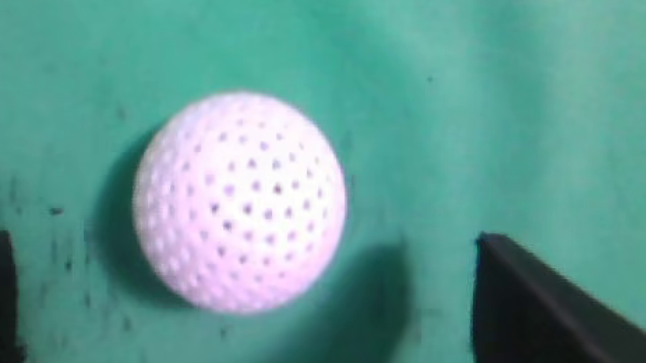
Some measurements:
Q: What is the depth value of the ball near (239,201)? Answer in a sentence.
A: In this image, the depth of the ball near (239,201) is roughly 4.7 in.
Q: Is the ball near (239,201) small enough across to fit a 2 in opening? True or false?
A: true
